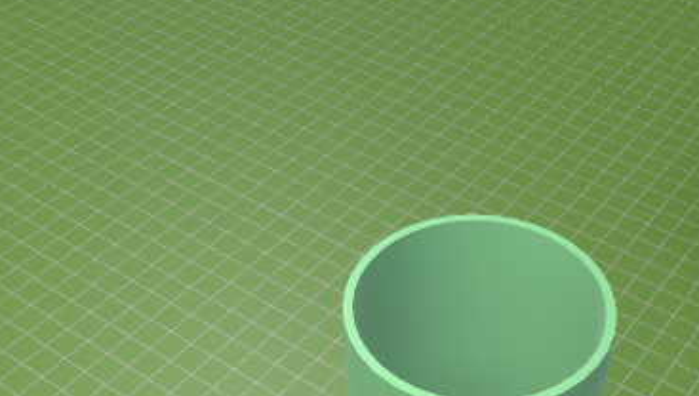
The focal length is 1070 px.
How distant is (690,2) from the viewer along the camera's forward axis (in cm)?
66.6

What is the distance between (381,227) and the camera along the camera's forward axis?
1.681ft

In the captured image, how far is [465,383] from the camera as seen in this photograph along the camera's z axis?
0.405m

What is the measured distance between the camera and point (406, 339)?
0.380 m

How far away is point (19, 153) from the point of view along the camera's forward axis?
0.569 metres

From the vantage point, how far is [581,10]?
2.175 ft
